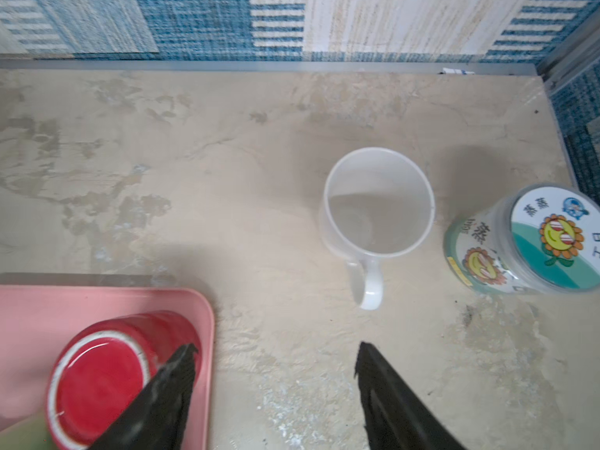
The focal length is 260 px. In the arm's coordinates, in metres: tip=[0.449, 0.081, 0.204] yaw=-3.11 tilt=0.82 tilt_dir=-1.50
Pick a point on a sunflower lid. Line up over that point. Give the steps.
Sunflower lid: at (538, 241)
Where the gripper would land: (280, 331)
Offset right in the image: about 0.201 m
Offset up in the image: about 0.063 m
Image right, in the arm's axes = (cos(yaw), sin(yaw)) = (cos(-3.11), sin(-3.11)) = (-1.000, -0.032)
Image up, in the arm's axes = (-sin(yaw), cos(yaw)) = (0.032, -1.000)
Move = offset right * image right + offset up * image up = 0.201 * (-1.000, -0.032) + 0.063 * (0.032, -1.000) = (-0.199, -0.069) m
Target = tip + move = (0.449, 0.081) + (-0.199, -0.069) = (0.250, 0.012) m
Distance to move = sqrt((-0.199)^2 + (-0.069)^2) = 0.211 m
Lined up before the move (within 0.02 m)? 0.211 >= 0.02, so no
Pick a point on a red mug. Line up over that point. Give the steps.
Red mug: at (100, 371)
Where the gripper would land: (280, 331)
Offset right in the image: about -0.126 m
Offset up in the image: about -0.019 m
Image right, in the arm's axes = (cos(yaw), sin(yaw)) = (cos(-3.11), sin(-3.11)) = (-1.000, -0.032)
Image up, in the arm's axes = (-sin(yaw), cos(yaw)) = (0.032, -1.000)
Move = offset right * image right + offset up * image up = -0.126 * (-1.000, -0.032) + (-0.019) * (0.032, -1.000) = (0.125, 0.023) m
Target = tip + move = (0.449, 0.081) + (0.125, 0.023) = (0.574, 0.104) m
Distance to move = sqrt(0.125^2 + 0.023^2) = 0.127 m
Lined up before the move (within 0.02 m)? 0.127 >= 0.02, so no
